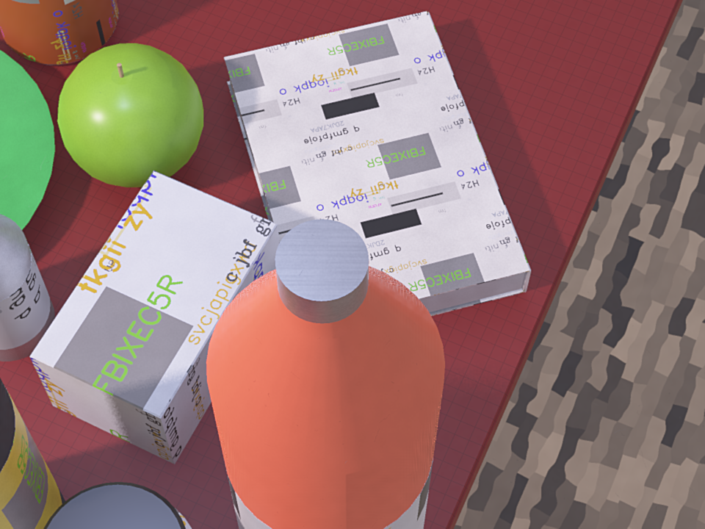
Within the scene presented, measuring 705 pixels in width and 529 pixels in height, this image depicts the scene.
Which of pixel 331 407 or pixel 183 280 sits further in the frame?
pixel 183 280

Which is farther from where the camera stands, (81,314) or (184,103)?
(184,103)

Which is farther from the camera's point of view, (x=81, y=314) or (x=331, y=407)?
(x=81, y=314)

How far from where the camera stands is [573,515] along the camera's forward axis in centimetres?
167.7

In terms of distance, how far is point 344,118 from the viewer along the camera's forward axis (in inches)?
32.32

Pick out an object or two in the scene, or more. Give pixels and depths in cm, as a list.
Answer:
- bottle (327, 390): 47.6 cm

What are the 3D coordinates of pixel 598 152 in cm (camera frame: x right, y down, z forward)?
(14.7, -6.7, 84.1)

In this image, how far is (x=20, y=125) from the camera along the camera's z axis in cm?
83.3

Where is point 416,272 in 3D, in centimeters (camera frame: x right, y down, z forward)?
(3.5, 0.4, 77.2)

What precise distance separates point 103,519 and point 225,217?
0.21 metres

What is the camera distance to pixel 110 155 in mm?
775

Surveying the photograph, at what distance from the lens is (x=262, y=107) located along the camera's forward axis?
825mm

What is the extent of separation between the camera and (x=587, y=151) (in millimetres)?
841

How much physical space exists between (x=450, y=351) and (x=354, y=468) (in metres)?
0.29

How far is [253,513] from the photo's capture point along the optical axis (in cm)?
56.9

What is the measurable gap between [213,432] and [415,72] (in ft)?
0.81

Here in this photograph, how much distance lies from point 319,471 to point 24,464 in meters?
0.17

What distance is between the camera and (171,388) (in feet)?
2.28
